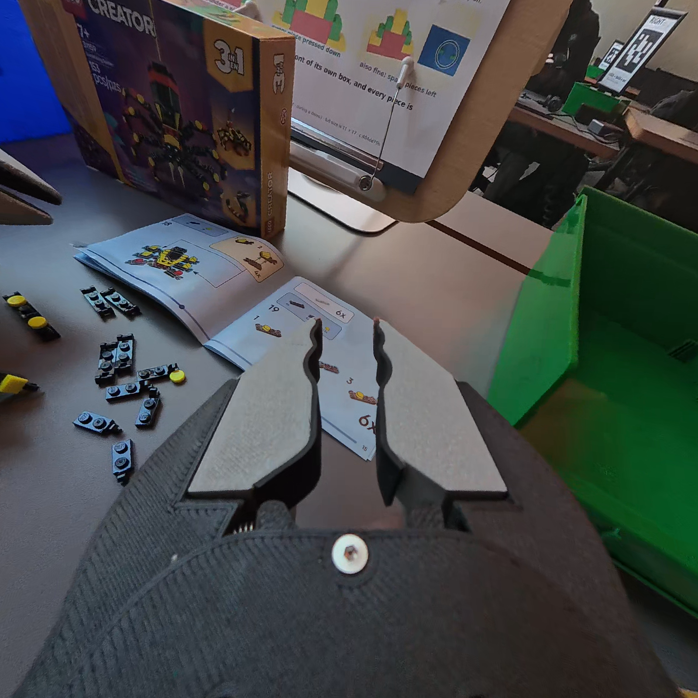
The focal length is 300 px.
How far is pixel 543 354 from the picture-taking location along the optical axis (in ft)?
0.496

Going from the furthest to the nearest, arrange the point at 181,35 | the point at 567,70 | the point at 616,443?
the point at 567,70 > the point at 616,443 > the point at 181,35

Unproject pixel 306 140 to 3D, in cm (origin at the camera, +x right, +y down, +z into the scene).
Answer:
(-3.8, -18.6, 26.4)

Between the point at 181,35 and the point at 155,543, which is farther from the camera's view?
the point at 181,35

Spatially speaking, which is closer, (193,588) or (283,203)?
(193,588)

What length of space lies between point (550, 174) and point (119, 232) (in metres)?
1.788

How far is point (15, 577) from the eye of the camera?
0.118m

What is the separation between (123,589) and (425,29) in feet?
1.132

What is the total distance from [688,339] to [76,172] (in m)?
0.634

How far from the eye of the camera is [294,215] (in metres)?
0.328

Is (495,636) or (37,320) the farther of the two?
(37,320)

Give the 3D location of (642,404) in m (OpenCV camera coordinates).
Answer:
(0.259, 0.048, 0.263)

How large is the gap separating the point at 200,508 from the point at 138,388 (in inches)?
5.64

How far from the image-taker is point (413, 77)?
236 millimetres

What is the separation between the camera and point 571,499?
0.204 ft

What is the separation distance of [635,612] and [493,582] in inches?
8.08

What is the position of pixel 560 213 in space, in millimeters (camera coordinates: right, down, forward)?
(1086, -703, 1535)

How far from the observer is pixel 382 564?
4.9cm

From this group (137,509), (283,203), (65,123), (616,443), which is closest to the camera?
(137,509)

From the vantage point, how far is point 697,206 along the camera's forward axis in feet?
4.075

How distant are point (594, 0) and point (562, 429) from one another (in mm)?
6149

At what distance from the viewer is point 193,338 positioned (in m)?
0.204

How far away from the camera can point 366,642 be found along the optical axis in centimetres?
4.1
